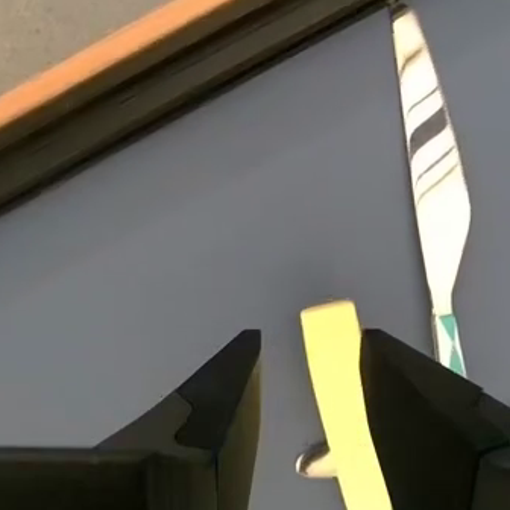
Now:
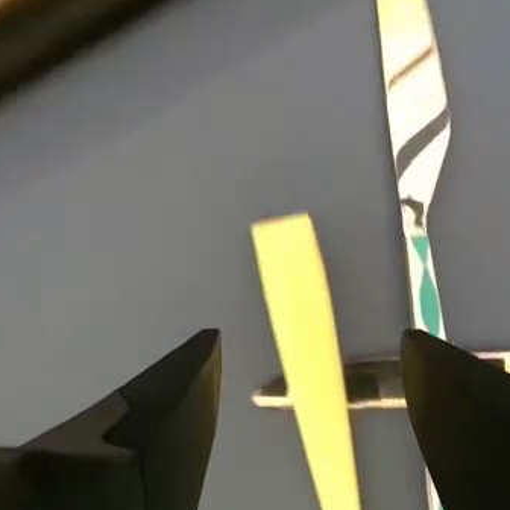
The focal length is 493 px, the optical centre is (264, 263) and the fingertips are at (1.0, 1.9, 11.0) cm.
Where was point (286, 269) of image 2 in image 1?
[332, 350]
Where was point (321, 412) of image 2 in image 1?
[357, 468]
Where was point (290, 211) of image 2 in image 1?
[334, 300]
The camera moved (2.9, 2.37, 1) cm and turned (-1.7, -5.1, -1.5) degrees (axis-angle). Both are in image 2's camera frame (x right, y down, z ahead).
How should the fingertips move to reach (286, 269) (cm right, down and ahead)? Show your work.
Same point in image 1: (332, 350)
Lens distortion: small
Corrected for the turn = (332, 350) rotated by (1.7, 5.1, 1.5) degrees = (375, 339)
Shift in x = 375 − 286 = 89 px
Pixels from centre = 375 − 264 = 111 px
Depth = (focal length × move right − pixels from centre × move ahead) / shift = (493 × 2.9 − 111 × 1) / 89 = (1429.7 − 111) / 89 = 1318.7 / 89 = 14.8 cm
Right of the camera = (x − centre x) × depth / focal length = (286 − 264) × 14.8 / 493 = 0.7 cm
Down from the camera = (y − centre y) × depth / focal length = (269 − 263) × 14.8 / 493 = 0.2 cm
From the fingertips = (right, down, depth) − fingertips = (0.7, 0.2, 14.8) − (1.0, 1.9, 11.0) = (-0.3, -1.7, 3.8) cm
If I closed now, would that point be between the fingertips? no
